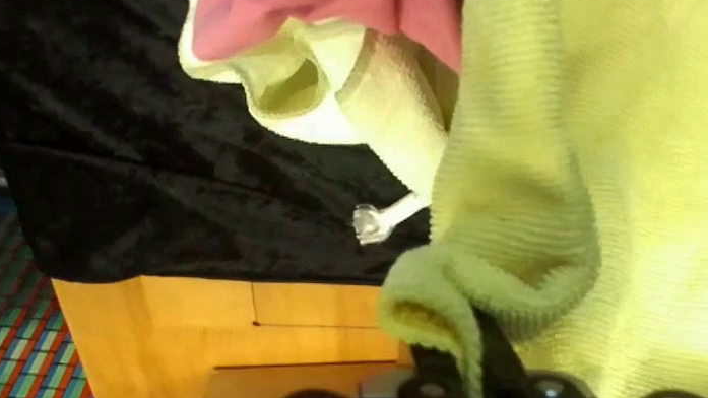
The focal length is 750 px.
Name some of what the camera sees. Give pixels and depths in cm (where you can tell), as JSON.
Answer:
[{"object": "cream-white cloth", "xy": [310, 116]}, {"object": "yellow cloth", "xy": [645, 142], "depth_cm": 17.4}]

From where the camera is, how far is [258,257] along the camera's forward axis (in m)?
0.47

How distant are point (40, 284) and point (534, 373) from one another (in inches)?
48.82

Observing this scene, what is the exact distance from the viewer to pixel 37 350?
1118mm

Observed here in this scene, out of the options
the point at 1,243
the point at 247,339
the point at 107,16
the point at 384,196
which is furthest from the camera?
the point at 1,243

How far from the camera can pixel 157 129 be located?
1.402ft

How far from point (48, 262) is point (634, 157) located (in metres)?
0.42

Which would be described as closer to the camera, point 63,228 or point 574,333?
point 574,333

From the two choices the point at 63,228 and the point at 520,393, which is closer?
the point at 520,393

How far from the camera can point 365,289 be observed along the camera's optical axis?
1.599ft

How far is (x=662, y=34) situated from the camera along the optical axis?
17.3 cm

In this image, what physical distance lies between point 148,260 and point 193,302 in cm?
4.8

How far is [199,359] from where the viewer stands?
54.4 cm

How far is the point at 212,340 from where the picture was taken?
530 mm

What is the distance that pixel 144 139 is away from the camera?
16.99 inches

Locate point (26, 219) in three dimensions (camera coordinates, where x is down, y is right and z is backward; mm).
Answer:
(14, -213, -475)

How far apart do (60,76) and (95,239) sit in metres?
0.11

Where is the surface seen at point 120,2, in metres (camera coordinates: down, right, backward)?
(-0.100, -0.120, -0.384)
